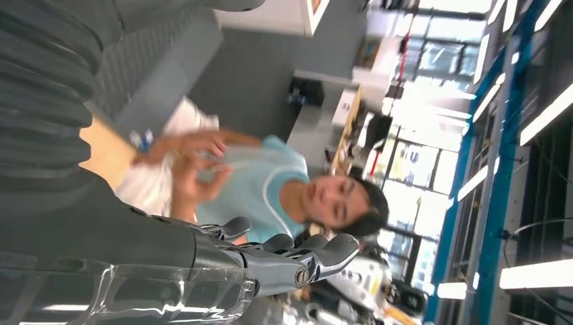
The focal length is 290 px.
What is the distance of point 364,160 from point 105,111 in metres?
2.456

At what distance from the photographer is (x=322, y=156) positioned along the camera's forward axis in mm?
2767

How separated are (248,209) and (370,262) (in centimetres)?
111.8

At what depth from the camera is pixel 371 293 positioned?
1640 millimetres

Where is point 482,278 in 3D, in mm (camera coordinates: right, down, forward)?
(2127, 1212, 3117)

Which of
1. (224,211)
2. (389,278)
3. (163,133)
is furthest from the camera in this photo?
(389,278)

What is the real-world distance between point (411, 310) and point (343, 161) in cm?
130.5

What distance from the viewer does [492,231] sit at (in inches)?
126.95

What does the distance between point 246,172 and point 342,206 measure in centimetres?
30.9

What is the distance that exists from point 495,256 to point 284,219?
129.59 inches

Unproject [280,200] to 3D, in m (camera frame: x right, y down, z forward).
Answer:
(-0.016, 0.100, 0.855)

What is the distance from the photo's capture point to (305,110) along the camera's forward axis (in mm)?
3051

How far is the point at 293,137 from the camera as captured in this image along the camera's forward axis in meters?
2.976

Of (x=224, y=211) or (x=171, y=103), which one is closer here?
(x=171, y=103)

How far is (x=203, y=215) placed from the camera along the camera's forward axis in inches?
33.96

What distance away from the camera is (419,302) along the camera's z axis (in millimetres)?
1685

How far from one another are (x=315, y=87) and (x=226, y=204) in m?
2.277

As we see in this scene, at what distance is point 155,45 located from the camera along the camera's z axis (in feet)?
1.805

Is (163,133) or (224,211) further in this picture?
(224,211)

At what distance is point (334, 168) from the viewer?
8.248ft

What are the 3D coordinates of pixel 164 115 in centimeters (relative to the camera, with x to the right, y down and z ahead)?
(-25.5, -10.8, 61.3)

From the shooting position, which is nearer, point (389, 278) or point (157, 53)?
point (157, 53)

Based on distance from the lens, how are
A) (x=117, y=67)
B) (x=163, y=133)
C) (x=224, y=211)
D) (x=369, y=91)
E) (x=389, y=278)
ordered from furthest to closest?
(x=369, y=91) → (x=389, y=278) → (x=224, y=211) → (x=163, y=133) → (x=117, y=67)
